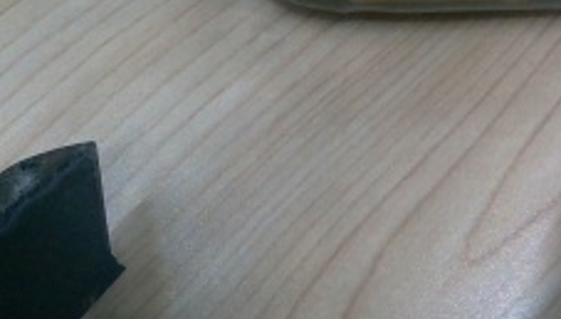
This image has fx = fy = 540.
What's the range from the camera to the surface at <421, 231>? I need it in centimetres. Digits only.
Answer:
9.9
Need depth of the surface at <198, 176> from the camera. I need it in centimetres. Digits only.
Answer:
10.6
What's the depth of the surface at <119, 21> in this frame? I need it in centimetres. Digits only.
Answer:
12.1
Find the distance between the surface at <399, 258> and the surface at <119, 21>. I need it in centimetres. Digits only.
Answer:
7.9
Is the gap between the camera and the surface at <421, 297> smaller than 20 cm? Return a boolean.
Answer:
true
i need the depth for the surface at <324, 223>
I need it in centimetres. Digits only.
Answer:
10.1
